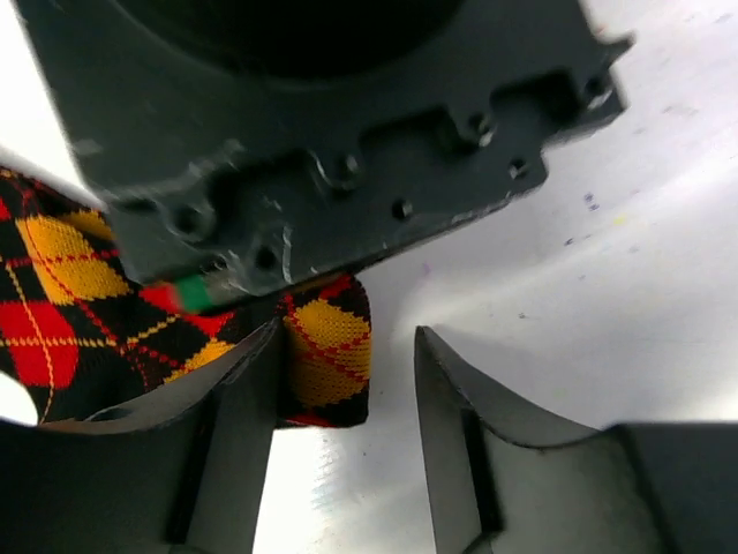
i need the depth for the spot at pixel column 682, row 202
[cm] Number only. 15.5
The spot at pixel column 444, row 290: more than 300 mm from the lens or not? No.
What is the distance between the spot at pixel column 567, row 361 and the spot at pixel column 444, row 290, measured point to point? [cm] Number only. 5.0
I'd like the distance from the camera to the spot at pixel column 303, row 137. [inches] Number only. 2.4
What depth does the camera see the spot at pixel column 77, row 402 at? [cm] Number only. 17.0
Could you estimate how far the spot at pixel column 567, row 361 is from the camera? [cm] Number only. 15.8
